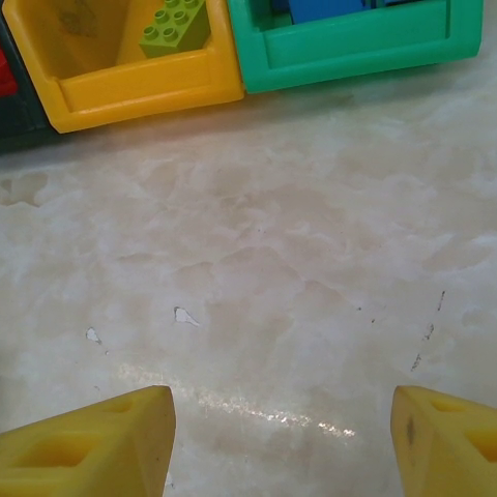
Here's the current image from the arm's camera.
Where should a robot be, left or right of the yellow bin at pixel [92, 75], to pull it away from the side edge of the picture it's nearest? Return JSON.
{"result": "right"}
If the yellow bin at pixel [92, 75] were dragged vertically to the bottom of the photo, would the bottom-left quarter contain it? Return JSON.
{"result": "yes"}
